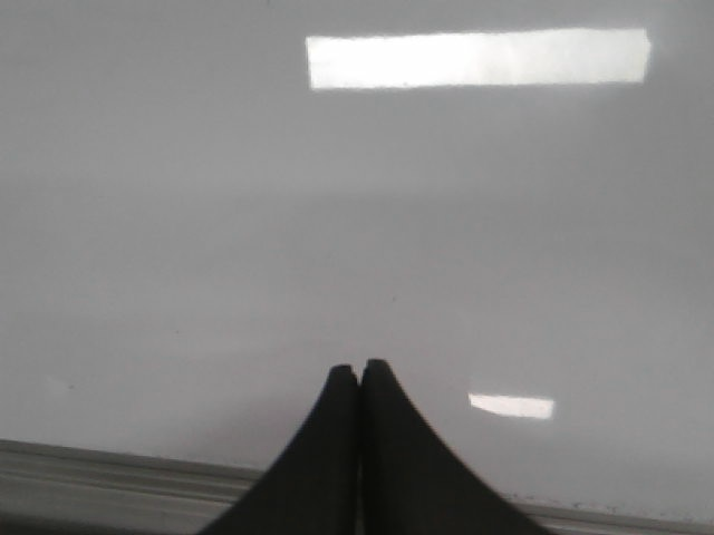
Operator: Say the depth of the bare board seen at (336,222).
Robot: 0.157m.
Operator: Say the depth of pixel (279,125).
Robot: 0.162m.
Operator: Say the depth of pixel (408,274).
Robot: 0.153m.
